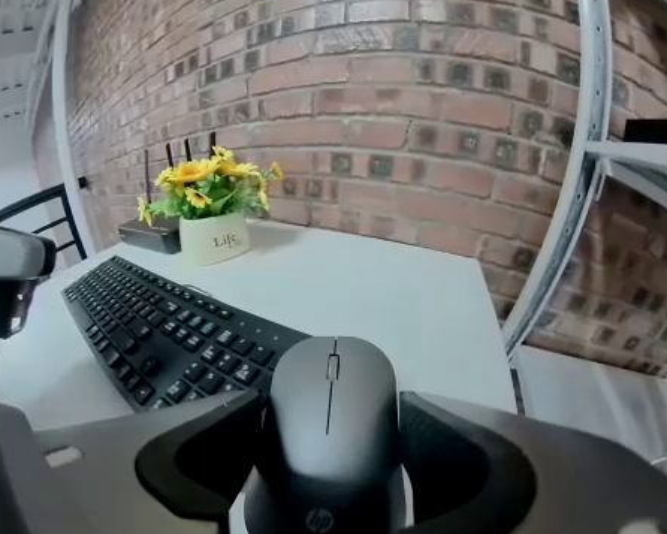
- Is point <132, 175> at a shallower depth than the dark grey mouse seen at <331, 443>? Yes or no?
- No
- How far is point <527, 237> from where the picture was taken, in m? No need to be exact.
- 0.35 meters
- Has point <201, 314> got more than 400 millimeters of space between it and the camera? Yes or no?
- No
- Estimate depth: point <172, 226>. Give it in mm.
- 389 millimeters
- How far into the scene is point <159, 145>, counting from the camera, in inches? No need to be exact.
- 24 inches
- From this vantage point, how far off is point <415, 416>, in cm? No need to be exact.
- 7 centimeters
